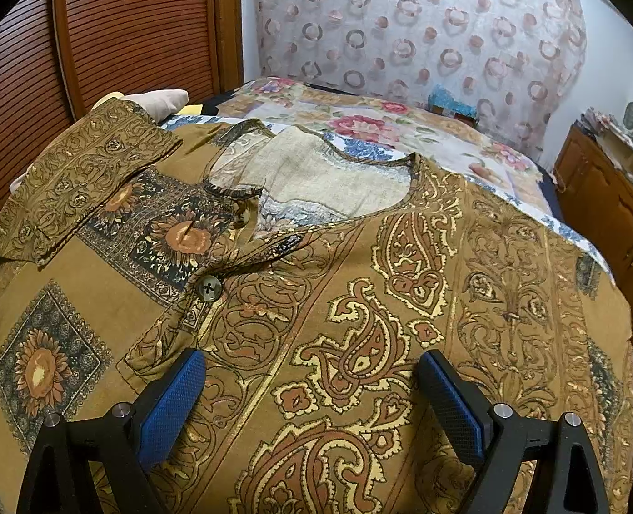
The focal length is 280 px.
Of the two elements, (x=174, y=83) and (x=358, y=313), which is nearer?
(x=358, y=313)

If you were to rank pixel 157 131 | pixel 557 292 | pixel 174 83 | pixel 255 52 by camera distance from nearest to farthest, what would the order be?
pixel 557 292 → pixel 157 131 → pixel 174 83 → pixel 255 52

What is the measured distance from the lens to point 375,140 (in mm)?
823

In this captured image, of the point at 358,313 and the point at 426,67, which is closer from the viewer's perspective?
the point at 358,313

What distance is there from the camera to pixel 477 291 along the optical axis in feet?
0.45

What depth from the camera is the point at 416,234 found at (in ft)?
0.53

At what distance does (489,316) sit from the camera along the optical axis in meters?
0.13

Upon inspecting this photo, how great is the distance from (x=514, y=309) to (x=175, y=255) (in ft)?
0.63

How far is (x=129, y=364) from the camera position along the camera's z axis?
0.10m

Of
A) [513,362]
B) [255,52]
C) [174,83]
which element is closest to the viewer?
[513,362]

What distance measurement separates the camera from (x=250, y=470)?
0.267ft

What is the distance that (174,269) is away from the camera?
0.453 feet

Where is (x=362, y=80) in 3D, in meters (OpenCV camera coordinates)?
(0.304, -1.173, 1.600)

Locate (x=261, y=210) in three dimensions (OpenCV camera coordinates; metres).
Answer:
(-0.032, -0.028, 0.166)

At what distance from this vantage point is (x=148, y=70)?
2.318ft

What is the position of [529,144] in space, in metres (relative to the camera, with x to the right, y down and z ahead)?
(1.364, -0.753, 1.342)

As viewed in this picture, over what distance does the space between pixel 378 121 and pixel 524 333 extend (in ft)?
3.25

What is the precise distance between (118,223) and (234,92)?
118.2 cm

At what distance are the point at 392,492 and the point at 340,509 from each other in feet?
0.07

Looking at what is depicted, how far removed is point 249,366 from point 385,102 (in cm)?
127.6

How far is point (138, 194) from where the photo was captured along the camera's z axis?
185 mm
